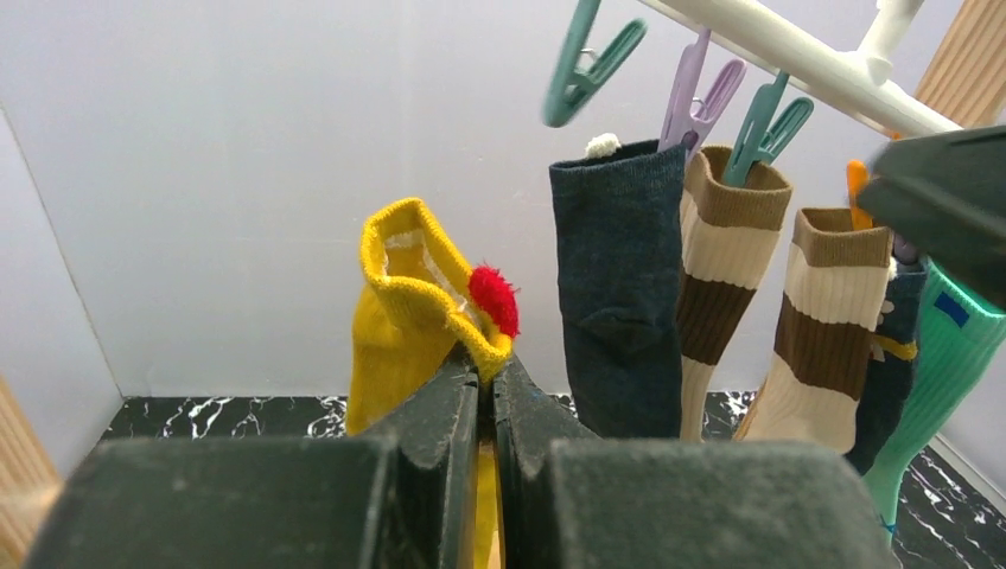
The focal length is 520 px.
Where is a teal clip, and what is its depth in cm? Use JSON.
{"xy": [759, 145], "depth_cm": 27.2}
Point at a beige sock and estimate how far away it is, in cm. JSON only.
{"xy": [840, 257], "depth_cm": 31.2}
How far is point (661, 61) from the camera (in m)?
0.541
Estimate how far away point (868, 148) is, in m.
0.620
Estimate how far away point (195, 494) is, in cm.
3.1
